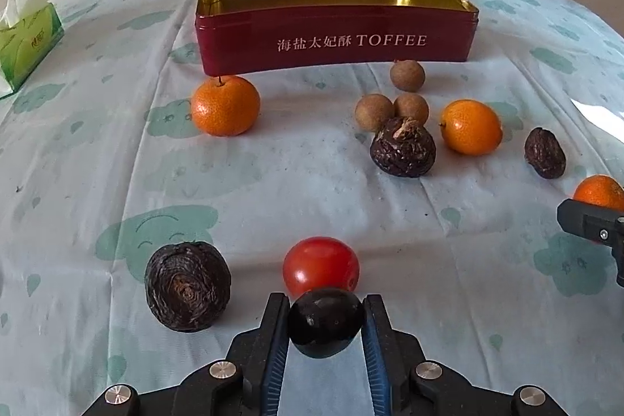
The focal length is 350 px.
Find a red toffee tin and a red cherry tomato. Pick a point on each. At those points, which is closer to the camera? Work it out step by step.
Red toffee tin: pixel (298, 9), depth ≈ 20.7 cm
Red cherry tomato: pixel (317, 262), depth ≈ 13.2 cm
Compare the depths: 13.2 < 20.7
Closer to the camera: red cherry tomato
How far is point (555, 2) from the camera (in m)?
0.49
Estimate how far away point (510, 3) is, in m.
0.41
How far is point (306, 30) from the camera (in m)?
0.22
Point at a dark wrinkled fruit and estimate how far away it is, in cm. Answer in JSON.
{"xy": [187, 277], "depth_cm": 12.7}
